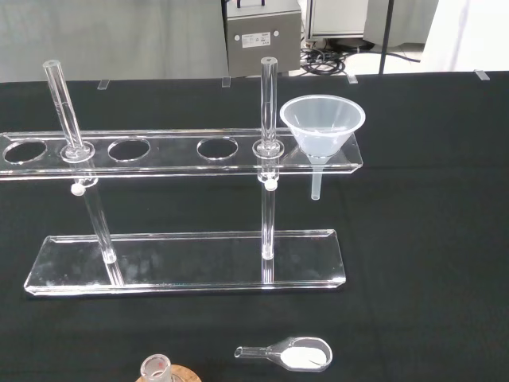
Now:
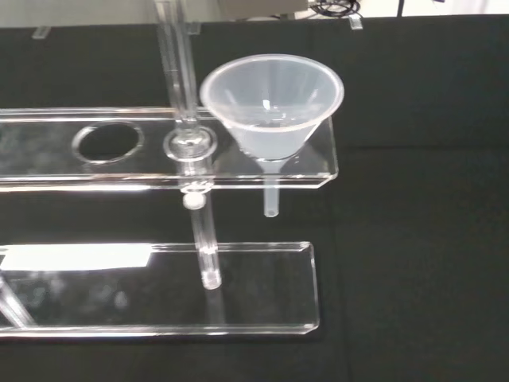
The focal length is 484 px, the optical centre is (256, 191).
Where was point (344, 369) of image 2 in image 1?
[365, 307]
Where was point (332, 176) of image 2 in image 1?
[359, 165]
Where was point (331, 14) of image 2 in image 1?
[319, 73]
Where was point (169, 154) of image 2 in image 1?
[256, 154]
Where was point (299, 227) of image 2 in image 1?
[325, 220]
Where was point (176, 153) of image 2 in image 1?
[260, 154]
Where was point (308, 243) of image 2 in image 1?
[332, 230]
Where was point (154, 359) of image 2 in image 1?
[233, 303]
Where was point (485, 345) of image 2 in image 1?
[461, 291]
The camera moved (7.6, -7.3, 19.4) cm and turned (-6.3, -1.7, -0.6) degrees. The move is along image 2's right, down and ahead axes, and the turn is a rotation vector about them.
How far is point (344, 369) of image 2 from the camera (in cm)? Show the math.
In image 1: (365, 307)
Lens distortion: small
Corrected for the turn = (365, 307) rotated by (6.3, 1.7, 0.6) degrees = (377, 254)
Parallax in y = 254 - 369 = -115 px
Pixels from centre = 254 - 191 = 63 px
Depth = (focal length × move down - pixels from centre × move ahead) / parallax = (484 × (-7.3) - 63 × 19.4) / (-115) = (-3533.2 - 1222.2) / (-115) = -4755.4 / (-115) = 41.4 cm
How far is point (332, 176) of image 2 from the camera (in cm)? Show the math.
In image 1: (359, 165)
Lens distortion: small
Corrected for the turn = (359, 165) rotated by (6.3, 1.7, 0.6) degrees = (376, 112)
Parallax in y = 112 - 176 = -64 px
Pixels from centre = 112 - 191 = -79 px
Depth = (focal length × move down - pixels from centre × move ahead) / parallax = (484 × (-7.3) - (-79) × 19.4) / (-64) = (-3533.2 - (-1532.6)) / (-64) = -2000.6 / (-64) = 31.3 cm
